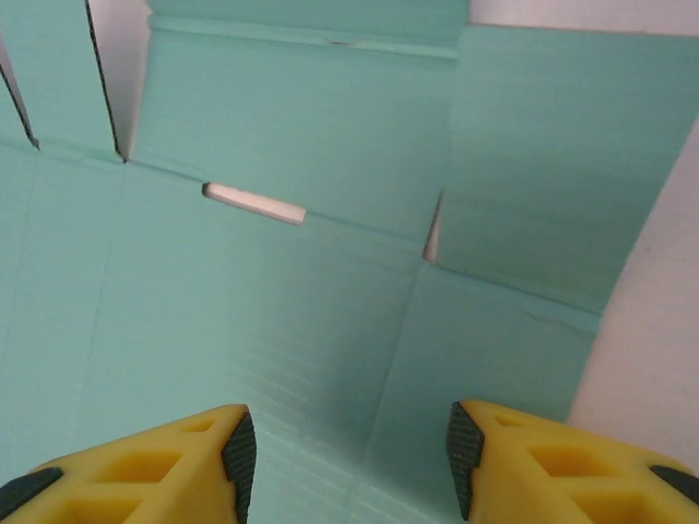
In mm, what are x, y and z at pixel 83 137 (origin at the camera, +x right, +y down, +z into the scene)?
(-91, -42, 144)

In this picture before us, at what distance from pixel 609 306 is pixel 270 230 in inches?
3.25

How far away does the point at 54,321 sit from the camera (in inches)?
6.02

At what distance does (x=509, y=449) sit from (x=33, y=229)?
0.574ft

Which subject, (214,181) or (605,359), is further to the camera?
(214,181)

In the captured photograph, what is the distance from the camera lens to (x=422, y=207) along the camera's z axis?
0.328 feet

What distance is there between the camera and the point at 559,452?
0.233ft

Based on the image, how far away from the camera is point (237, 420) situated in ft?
0.271

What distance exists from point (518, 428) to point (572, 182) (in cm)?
5.0

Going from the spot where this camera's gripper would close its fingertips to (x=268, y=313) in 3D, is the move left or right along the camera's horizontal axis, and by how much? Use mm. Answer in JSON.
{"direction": "left", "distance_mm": 24}

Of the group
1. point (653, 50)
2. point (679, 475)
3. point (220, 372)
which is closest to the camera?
point (679, 475)

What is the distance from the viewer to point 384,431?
103 millimetres

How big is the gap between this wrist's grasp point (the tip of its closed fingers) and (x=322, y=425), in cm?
1.9

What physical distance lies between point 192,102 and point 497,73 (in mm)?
88

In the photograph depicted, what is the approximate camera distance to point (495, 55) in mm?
94

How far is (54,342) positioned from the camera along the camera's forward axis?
15.3 centimetres

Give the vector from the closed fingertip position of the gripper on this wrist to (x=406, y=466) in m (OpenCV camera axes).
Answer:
(0.012, 0.013, 0.007)

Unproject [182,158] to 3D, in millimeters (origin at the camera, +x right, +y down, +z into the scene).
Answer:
(-51, -31, 129)

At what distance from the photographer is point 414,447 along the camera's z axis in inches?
3.94

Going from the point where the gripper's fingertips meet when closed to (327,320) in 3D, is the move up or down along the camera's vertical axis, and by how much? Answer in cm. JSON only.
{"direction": "up", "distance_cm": 2.1}

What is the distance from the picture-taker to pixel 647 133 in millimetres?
82

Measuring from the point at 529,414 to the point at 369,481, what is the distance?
45 millimetres

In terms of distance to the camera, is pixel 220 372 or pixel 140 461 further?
pixel 220 372

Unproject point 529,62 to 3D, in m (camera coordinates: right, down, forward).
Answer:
(0.038, -0.043, 0.091)

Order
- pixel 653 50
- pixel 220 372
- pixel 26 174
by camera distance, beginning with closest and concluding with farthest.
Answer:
pixel 653 50 → pixel 220 372 → pixel 26 174

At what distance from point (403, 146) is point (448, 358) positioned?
51 millimetres

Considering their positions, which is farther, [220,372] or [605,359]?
[220,372]
